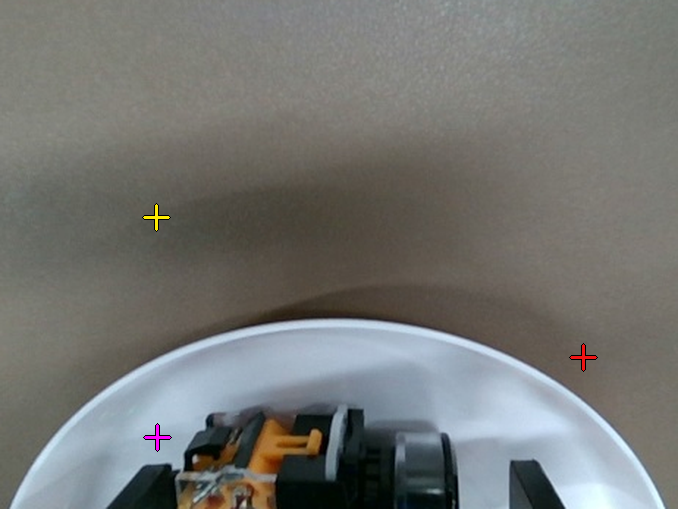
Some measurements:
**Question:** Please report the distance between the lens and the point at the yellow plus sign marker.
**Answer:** 0.15 m.

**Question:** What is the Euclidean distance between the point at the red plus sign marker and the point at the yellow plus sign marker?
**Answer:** Estimated: 0.12 m.

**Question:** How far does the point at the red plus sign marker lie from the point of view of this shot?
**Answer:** Roughly 0.15 m from the viewpoint.

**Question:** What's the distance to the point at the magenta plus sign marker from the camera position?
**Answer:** Approximately 0.15 m.

